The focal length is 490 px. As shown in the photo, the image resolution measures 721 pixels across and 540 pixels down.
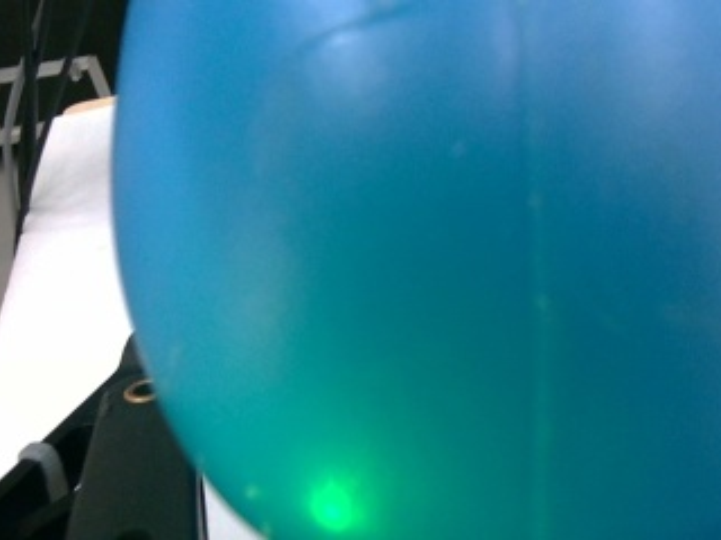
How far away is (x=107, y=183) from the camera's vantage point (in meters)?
0.403

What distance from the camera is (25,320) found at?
29.1 centimetres

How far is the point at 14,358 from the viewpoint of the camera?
26.8cm

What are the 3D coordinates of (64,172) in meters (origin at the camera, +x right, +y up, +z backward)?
(-0.263, 0.087, -0.424)

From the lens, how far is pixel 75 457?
76 millimetres

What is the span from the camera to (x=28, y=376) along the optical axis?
10.17 inches

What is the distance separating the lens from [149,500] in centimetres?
5.8

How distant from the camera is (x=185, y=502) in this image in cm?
5.8

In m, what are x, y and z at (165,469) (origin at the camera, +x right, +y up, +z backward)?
(-0.026, -0.026, -0.063)

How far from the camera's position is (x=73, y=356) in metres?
0.267

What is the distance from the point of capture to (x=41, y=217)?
375 mm
